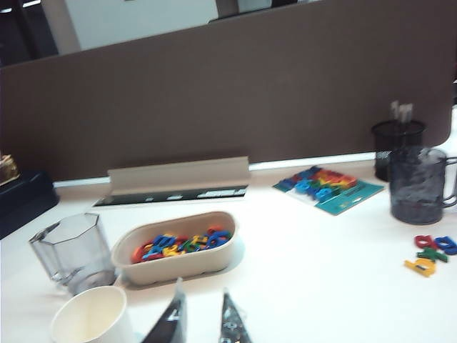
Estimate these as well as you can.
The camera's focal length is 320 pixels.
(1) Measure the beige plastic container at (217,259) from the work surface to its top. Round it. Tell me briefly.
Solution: The beige plastic container at (217,259) stands 4 cm high.
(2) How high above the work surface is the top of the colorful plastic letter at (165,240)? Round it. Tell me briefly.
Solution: The top of the colorful plastic letter at (165,240) is 3 cm above the work surface.
